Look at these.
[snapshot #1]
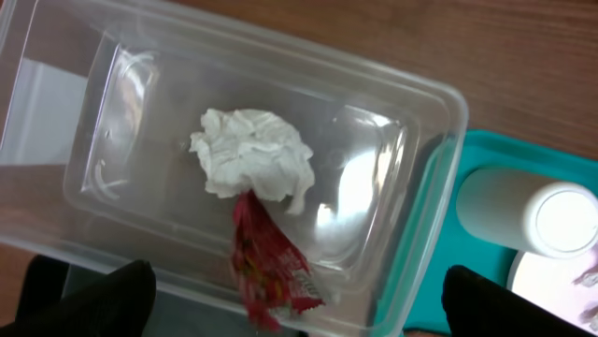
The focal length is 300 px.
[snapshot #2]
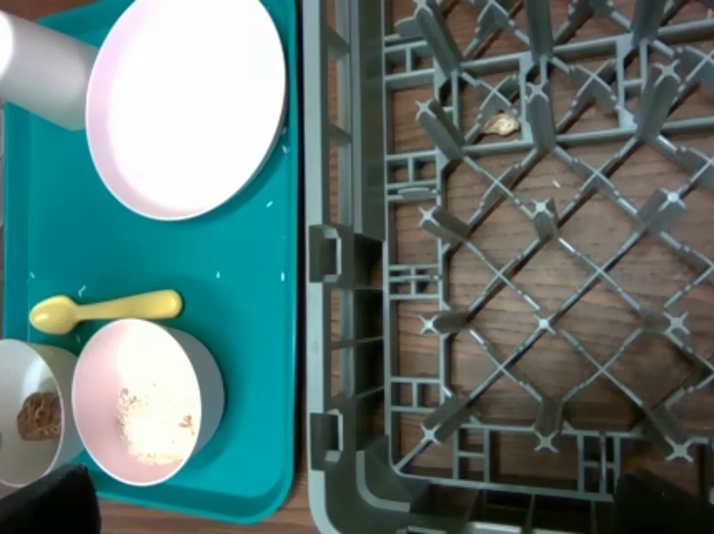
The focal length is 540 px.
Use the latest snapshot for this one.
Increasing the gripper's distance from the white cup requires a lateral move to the right.
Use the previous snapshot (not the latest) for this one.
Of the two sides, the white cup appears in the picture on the right.
